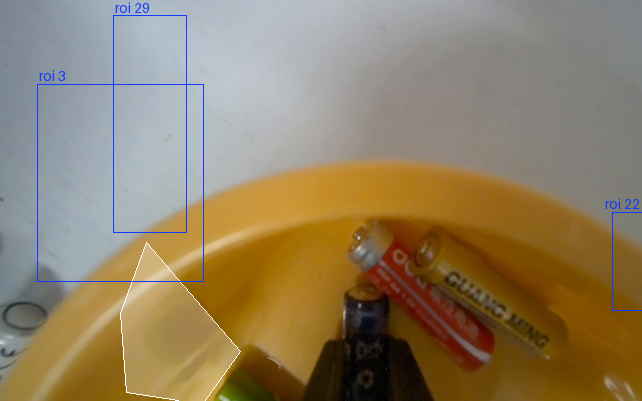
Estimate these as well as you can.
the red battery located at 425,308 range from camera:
81 millimeters
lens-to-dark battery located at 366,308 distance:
82 millimeters
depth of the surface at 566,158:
84 millimeters
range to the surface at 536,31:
82 millimeters
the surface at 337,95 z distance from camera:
90 millimeters
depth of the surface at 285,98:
92 millimeters
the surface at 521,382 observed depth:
92 millimeters
